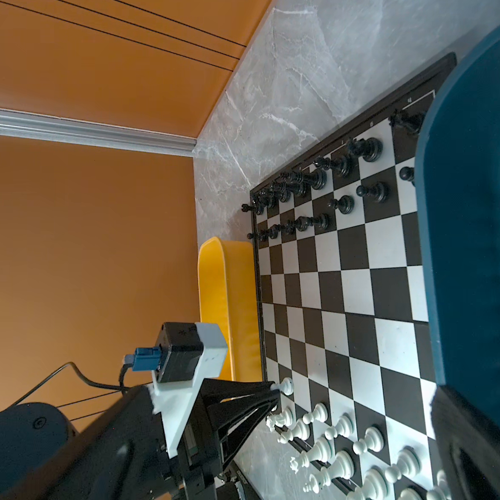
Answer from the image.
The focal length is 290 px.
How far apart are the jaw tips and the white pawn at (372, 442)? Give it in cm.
Around 18.0cm, I'd say.
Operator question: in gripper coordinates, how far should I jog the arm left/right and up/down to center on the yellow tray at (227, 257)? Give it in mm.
It's 87mm left and 127mm down in the gripper's frame.
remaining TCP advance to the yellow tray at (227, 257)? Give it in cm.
30.0cm.
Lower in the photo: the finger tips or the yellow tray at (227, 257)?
The finger tips are lower in the photo.
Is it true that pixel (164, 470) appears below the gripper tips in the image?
Yes.
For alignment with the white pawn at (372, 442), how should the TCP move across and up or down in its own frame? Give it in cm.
The sideways and vertical offset from the gripper's axis to the white pawn at (372, 442) is 6.7cm right and 15.1cm down.
